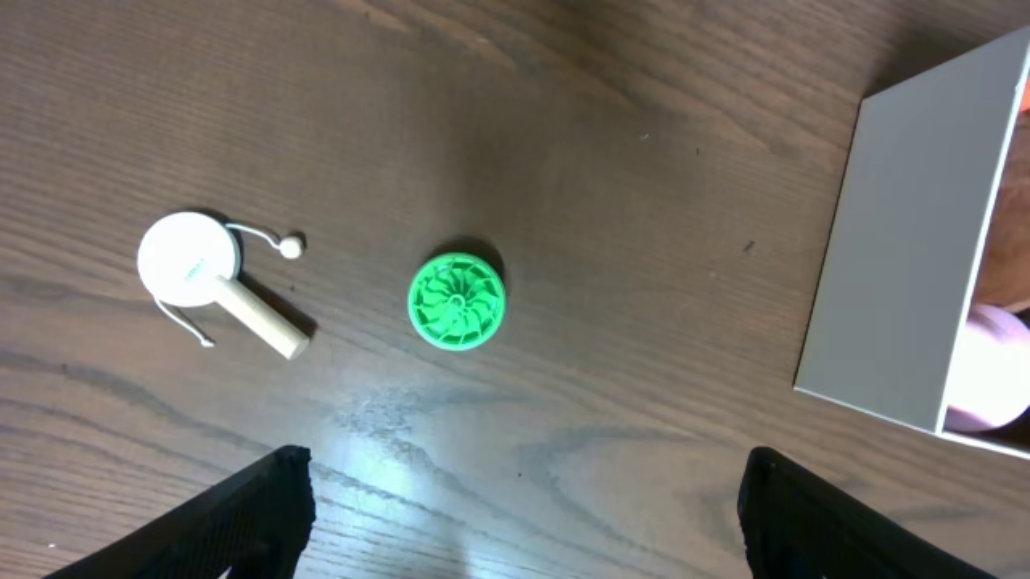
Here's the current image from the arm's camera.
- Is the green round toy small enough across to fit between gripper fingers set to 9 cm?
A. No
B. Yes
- B
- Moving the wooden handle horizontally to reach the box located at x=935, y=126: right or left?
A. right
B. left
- A
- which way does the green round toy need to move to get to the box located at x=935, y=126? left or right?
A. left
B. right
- B
